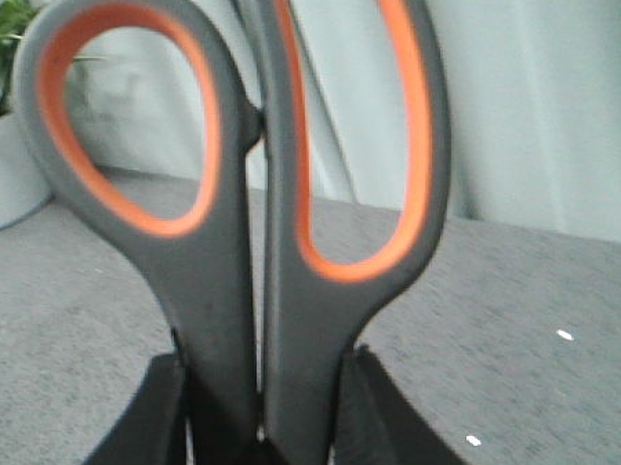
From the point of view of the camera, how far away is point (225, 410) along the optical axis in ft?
0.38

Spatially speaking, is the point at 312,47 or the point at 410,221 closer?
the point at 410,221

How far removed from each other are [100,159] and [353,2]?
57.5 cm

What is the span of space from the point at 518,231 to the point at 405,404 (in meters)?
0.47

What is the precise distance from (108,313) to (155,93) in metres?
0.31

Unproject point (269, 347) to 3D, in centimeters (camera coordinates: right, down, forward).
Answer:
(-0.7, 2.1, 12.2)

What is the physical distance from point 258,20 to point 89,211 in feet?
0.16

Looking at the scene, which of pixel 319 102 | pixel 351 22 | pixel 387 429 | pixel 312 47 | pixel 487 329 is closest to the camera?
pixel 387 429

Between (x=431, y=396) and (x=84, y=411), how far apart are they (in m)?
0.25

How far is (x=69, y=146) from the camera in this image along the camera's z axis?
12.2 cm

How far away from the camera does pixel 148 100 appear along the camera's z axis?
32.03 inches

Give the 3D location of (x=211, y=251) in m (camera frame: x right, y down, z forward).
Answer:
(-0.018, 0.004, 0.122)

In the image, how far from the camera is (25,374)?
21.92 inches

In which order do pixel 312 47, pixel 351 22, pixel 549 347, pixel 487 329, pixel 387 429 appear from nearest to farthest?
pixel 387 429, pixel 549 347, pixel 487 329, pixel 351 22, pixel 312 47

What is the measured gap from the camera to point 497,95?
0.53 m

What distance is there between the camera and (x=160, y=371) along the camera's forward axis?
10.5 cm

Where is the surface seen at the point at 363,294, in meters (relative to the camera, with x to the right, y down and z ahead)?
(0.010, 0.011, 0.124)

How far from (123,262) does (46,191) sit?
31.5 cm

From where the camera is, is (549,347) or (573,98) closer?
(549,347)

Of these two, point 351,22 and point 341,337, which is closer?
point 341,337

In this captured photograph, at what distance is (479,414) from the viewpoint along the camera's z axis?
1.275 ft

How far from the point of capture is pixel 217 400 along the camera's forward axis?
0.383ft

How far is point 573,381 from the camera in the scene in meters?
0.39
